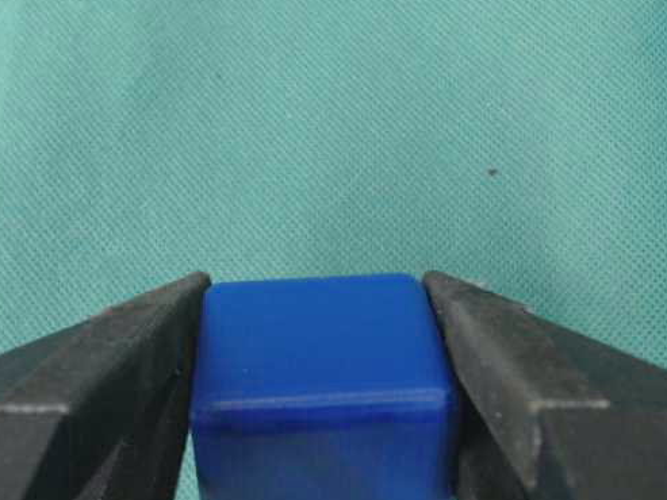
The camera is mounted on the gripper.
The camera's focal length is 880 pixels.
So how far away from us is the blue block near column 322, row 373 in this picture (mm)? about 126 mm
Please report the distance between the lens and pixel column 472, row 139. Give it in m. about 0.208 m
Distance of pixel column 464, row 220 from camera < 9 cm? no
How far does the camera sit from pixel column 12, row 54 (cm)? about 22.1 cm
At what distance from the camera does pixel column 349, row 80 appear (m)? about 0.214 m
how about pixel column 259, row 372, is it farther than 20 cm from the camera no
